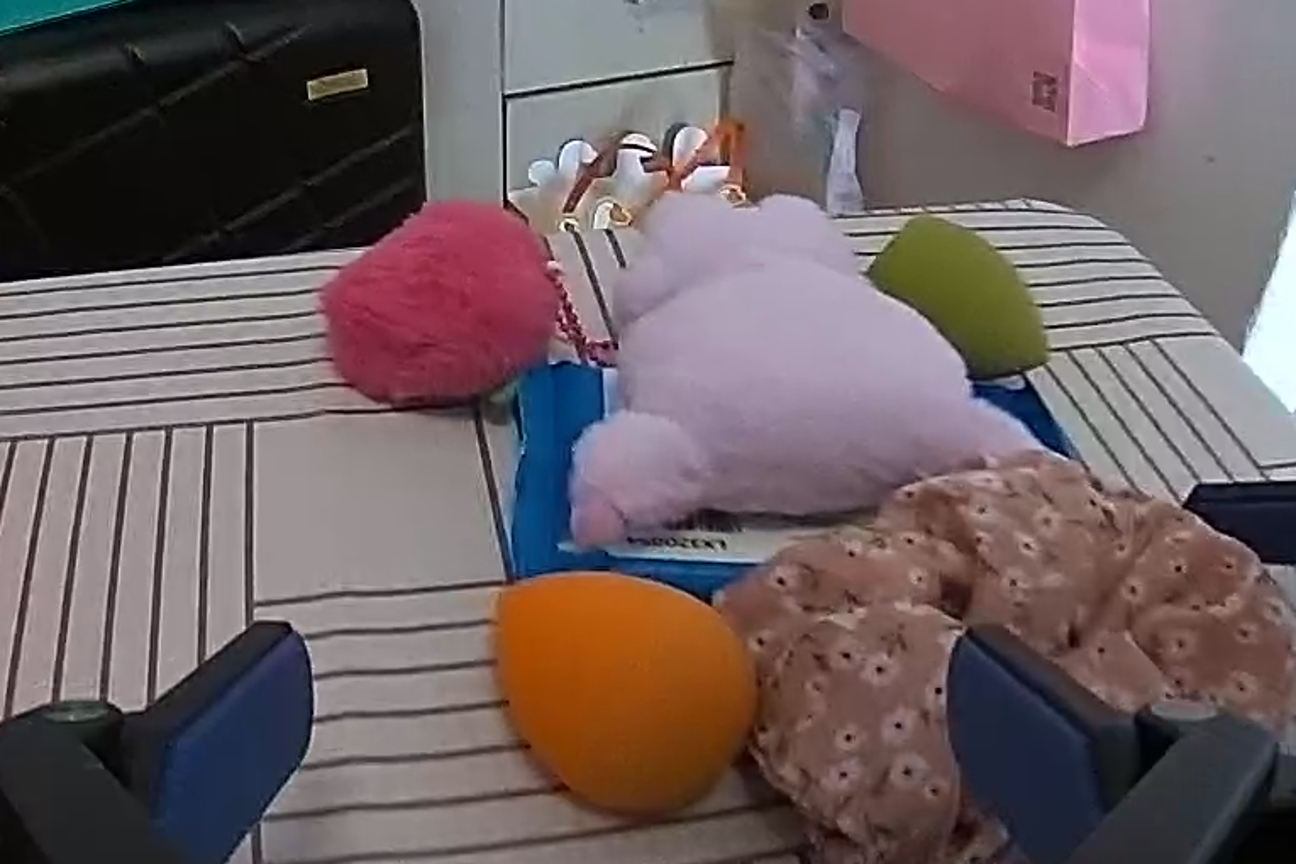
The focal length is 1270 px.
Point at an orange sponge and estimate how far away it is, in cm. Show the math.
Pixel: (624, 678)
Opposite edges: (502, 694), (754, 694)
Span in pixels = 754 - 502 = 252 px
Physical span ≈ 4.4 cm
Depth = focal length * physical span / span in pixels = 1270 * 4.4 / 252 = 22.2 cm
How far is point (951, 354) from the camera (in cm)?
27.2
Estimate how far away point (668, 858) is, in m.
0.211
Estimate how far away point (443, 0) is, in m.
1.124
